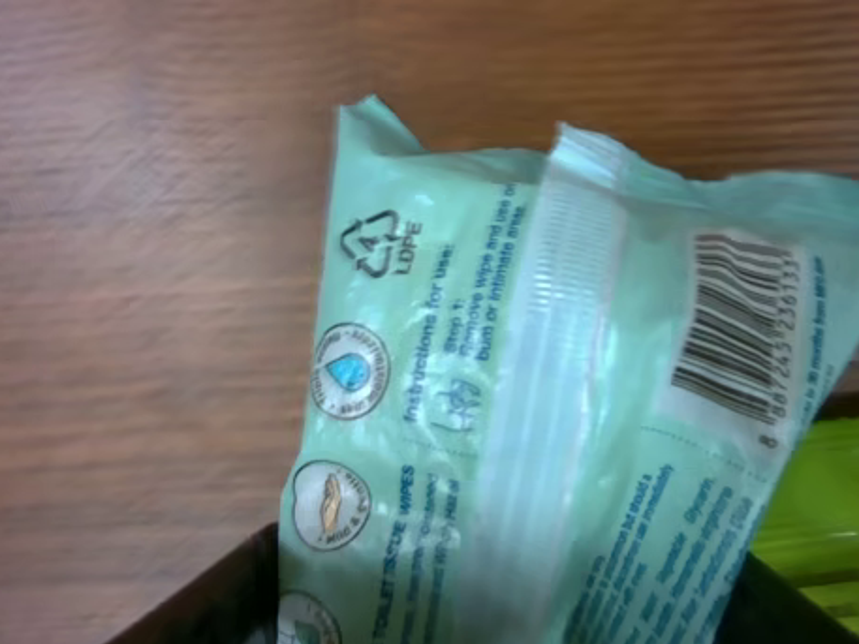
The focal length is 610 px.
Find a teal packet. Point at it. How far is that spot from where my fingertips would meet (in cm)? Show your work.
Where the fingertips would meet: pixel (485, 555), depth ≈ 9.5 cm
Teal packet: pixel (596, 316), depth ≈ 7.3 cm
Ahead = object depth − fingertip depth = 7.3 − 9.5 = -2.2 cm
Right of the fingertips ≈ 1.4 cm
Down from the fingertips ≈ -3.6 cm
Distance = √(ahead² + right² + down²) = √((-2.2)² + 1.4² + (-3.6)²) = 4.4 cm
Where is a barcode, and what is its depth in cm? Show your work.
Position in the image: (735, 357)
Edges: (693, 320), (793, 337)
Apparent size = √((793 − 693)² + (337 − 320)²) = 101 px
True size ≈ 1.2 cm
Depth = focal length × true size ÷ apparent size = 610 × 1.2 ÷ 101 = 7.2 cm
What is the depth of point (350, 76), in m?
0.102
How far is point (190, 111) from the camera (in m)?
0.103
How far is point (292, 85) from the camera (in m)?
0.102
